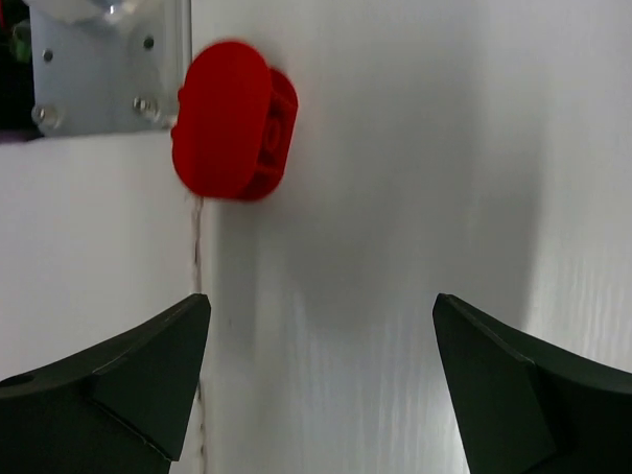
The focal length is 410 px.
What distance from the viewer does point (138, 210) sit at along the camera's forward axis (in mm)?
206

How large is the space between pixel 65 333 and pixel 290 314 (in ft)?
0.42

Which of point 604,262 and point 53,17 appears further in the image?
point 53,17

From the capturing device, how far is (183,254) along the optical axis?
202mm

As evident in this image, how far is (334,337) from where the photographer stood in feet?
0.61

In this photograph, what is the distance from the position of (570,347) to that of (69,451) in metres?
0.17

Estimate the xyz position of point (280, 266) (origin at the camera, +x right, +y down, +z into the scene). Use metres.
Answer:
(-0.016, 0.014, 0.192)

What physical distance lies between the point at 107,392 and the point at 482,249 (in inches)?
5.57

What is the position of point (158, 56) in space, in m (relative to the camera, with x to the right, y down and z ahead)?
(-0.072, -0.082, 0.189)

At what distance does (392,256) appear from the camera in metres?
0.18

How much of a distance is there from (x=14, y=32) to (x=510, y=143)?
255 mm

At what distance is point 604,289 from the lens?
155mm

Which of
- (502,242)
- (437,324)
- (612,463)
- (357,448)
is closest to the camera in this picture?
(612,463)

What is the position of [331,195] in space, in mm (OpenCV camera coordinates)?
(7, -18, 183)

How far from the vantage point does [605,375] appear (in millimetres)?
74

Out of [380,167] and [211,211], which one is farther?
[211,211]

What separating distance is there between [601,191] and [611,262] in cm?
2.8

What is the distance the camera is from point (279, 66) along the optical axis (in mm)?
187

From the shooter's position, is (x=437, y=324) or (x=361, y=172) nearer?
(x=437, y=324)

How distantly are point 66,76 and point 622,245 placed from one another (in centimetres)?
25.6

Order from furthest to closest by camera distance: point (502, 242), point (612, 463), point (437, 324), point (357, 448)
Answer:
point (357, 448) → point (502, 242) → point (437, 324) → point (612, 463)

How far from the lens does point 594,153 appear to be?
153 mm

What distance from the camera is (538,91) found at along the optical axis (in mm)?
158
